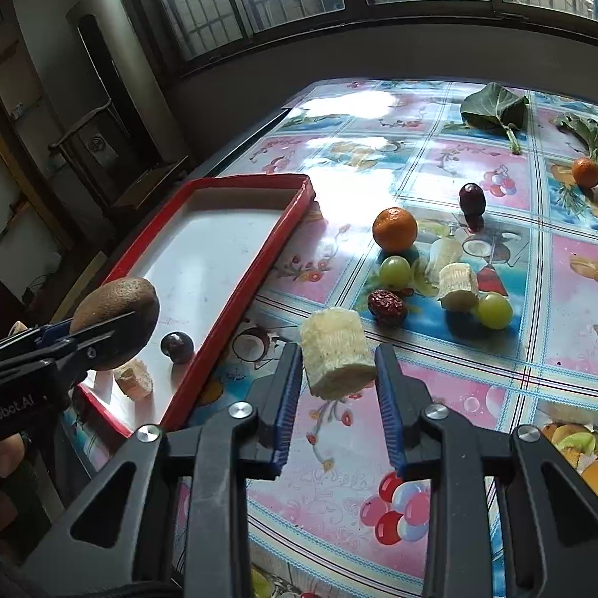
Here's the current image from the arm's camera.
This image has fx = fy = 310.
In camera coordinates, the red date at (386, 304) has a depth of 8.0 in.
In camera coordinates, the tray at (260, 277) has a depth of 9.9 in.
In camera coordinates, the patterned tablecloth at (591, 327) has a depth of 6.5 in.
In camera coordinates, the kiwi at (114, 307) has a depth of 5.1 in.
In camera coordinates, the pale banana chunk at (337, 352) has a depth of 4.2 in.
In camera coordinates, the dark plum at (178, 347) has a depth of 8.3 in.
